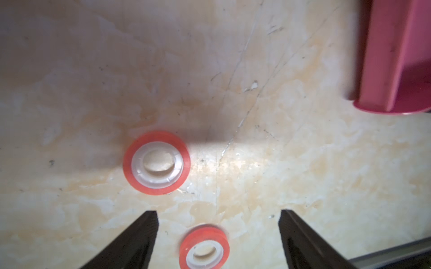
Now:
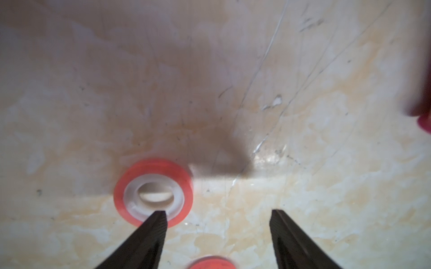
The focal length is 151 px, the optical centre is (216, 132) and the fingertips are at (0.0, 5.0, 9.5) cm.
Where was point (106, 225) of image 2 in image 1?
[111, 195]
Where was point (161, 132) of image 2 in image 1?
[165, 108]
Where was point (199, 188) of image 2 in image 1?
[195, 158]
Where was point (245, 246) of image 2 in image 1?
[234, 213]
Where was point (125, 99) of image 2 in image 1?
[136, 79]
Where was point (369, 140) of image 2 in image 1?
[323, 118]
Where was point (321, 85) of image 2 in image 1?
[285, 74]
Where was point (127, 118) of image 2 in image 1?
[137, 95]
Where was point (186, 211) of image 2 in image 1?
[185, 177]
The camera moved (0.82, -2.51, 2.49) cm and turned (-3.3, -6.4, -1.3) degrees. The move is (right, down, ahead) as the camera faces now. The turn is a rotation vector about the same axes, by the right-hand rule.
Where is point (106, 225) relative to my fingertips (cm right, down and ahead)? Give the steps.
In image 1: (111, 195)
Lens distortion: small
Corrected for the turn = (111, 195) rotated by (3.3, 6.4, 1.3) degrees = (135, 179)
Disparity in y = 179 - 225 = -46 px
Pixels from centre = 179 - 132 = 47 px
Depth = (focal length * move down - pixels from centre * move ahead) / disparity = (151 * (-2.51) - 47 * 2.49) / (-46) = (-379.01 - 117.03) / (-46) = -496.04 / (-46) = 10.8 cm
Right of the camera ≈ -7.9 cm
Down from the camera ≈ 6.2 cm
Offset = (right, down, depth) - fingertips = (-7.9, 6.2, 10.8) - (0.0, 5.0, 9.5) = (-7.9, 1.2, 1.3) cm
Between the fingers? no
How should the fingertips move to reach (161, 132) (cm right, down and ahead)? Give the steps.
In image 1: (165, 108)
Lens distortion: small
Corrected for the turn = (165, 108) rotated by (3.3, 6.4, 1.3) degrees = (183, 99)
Disparity in y = 99 - 132 = -33 px
Pixels from centre = 99 - 132 = -33 px
Depth = (focal length * move down - pixels from centre * move ahead) / disparity = (151 * (-2.51) - (-33) * 2.49) / (-33) = (-379.01 - (-82.17)) / (-33) = -296.84 / (-33) = 9.0 cm
Right of the camera = (x - centre x) * depth / focal length = (161 - 216) * 9.0 / 151 = -3.3 cm
Down from the camera = (y - centre y) * depth / focal length = (132 - 132) * 9.0 / 151 = 0.0 cm
Offset = (right, down, depth) - fingertips = (-3.3, 0.0, 9.0) - (0.0, 5.0, 9.5) = (-3.3, -5.0, -0.5) cm
Between the fingers? no
